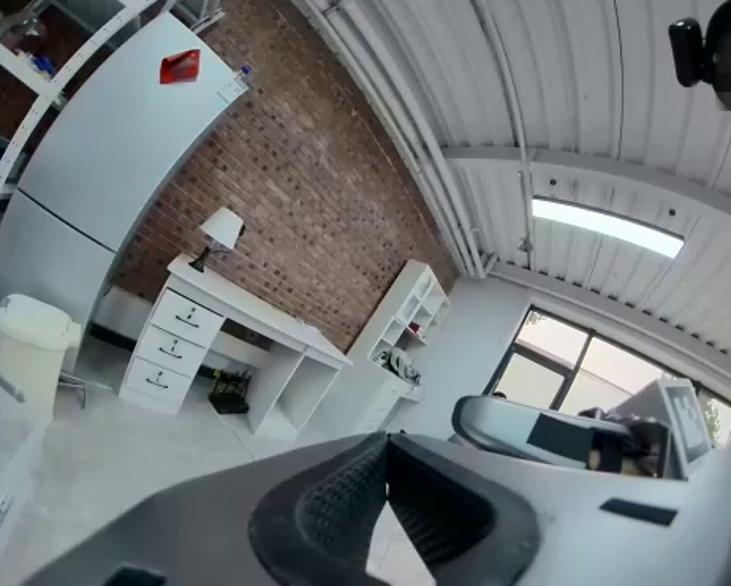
Is point (225, 239) farther from the camera than point (402, 338)? Answer yes or no.
No
From the camera's point of view, which is nearer: point (272, 414) or point (483, 268)?
point (272, 414)
Point (461, 409) or point (511, 219): which one is nearer the camera?
point (461, 409)
Along the viewing direction, how far away is point (426, 418), in centimetres?
286
How far does point (483, 268) sit from point (426, 418), in centimetres?
224
